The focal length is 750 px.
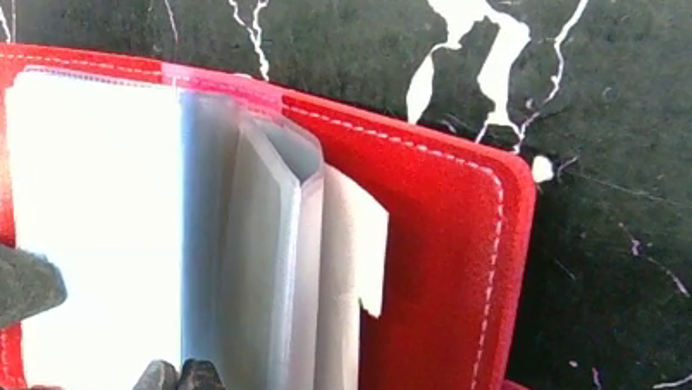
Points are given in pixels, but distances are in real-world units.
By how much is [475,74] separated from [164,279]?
8.7 centimetres

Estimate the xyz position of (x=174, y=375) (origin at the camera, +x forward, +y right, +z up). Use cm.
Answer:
(12.6, -3.0, -3.2)

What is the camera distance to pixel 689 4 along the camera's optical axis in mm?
127

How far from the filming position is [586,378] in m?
0.146

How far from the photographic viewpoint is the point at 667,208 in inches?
5.26

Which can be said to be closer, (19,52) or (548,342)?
(548,342)

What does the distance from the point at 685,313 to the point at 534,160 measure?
1.42 inches

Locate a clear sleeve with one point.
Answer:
(260, 265)

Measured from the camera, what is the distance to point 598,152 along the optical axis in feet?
0.450

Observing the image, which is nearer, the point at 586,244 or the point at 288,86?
the point at 586,244

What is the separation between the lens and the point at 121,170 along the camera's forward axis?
179mm

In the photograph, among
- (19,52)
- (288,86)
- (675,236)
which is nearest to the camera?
(675,236)

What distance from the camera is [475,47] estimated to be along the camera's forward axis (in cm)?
14.4

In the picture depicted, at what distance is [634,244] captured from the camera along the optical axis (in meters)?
0.137

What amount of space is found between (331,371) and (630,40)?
0.080 m

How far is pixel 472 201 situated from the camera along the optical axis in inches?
5.45

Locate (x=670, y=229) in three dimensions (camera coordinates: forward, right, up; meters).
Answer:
(0.134, 0.053, -0.006)

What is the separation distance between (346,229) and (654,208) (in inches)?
2.06
